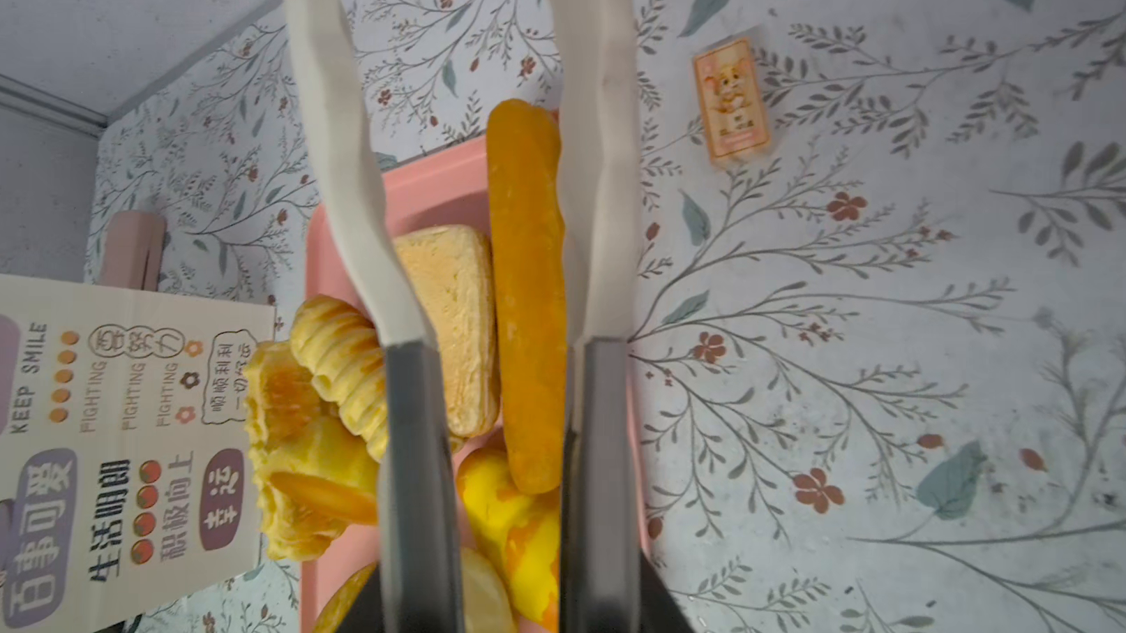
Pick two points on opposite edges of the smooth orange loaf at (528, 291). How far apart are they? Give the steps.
Physical span ≈ 19.5 cm
Opposite edges: (522, 101), (535, 493)
Apparent span = √((535 − 522)² + (493 − 101)²) = 392 px
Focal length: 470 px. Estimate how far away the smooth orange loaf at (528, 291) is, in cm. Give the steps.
Distance from the camera = focal length × physical span ÷ apparent span = 470 × 19.5 ÷ 392 = 23.4 cm
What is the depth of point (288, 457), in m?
0.273
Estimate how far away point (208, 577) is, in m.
0.367
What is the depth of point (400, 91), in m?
0.392
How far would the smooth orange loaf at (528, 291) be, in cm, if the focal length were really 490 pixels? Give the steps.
Distance from the camera = focal length × physical span ÷ apparent span = 490 × 19.5 ÷ 392 = 24.4 cm
